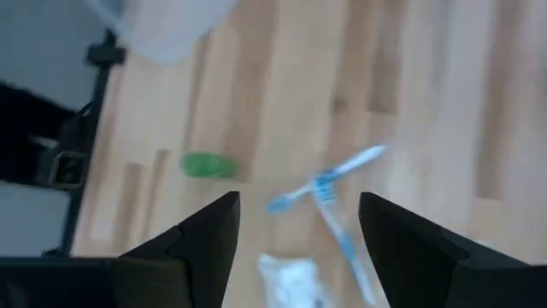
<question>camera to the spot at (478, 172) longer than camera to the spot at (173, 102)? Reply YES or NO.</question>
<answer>NO.</answer>
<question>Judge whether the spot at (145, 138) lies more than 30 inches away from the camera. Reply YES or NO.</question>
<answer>NO.</answer>
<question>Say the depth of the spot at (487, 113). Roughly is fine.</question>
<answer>13 inches.</answer>
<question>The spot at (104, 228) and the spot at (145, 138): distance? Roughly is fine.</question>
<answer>5 inches.</answer>
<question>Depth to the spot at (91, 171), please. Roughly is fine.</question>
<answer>15 inches.</answer>
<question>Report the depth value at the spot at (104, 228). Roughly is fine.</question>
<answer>15 inches.</answer>
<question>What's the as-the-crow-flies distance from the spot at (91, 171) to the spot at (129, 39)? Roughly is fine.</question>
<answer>7 inches.</answer>
